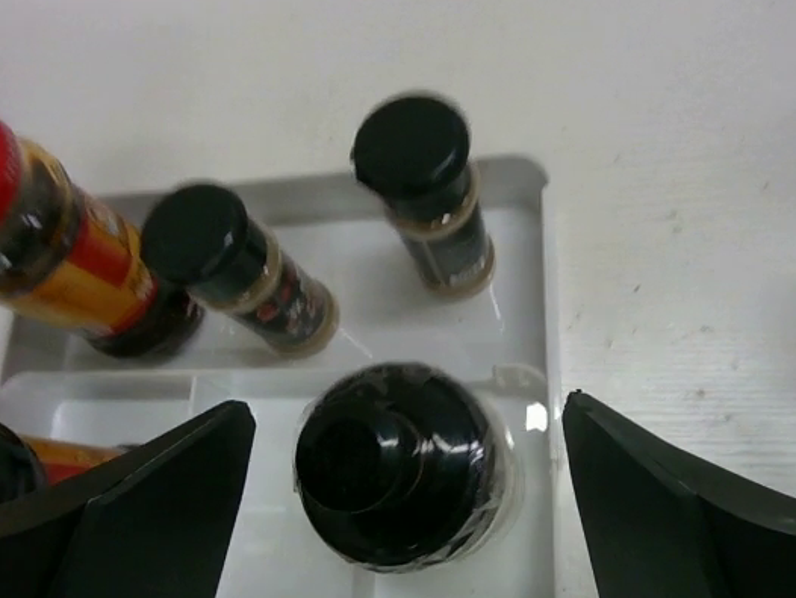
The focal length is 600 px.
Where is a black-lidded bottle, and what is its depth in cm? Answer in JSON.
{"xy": [398, 462], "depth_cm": 13.1}
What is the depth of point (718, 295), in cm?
27.2
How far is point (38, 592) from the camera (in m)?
0.068
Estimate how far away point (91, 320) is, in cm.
26.0
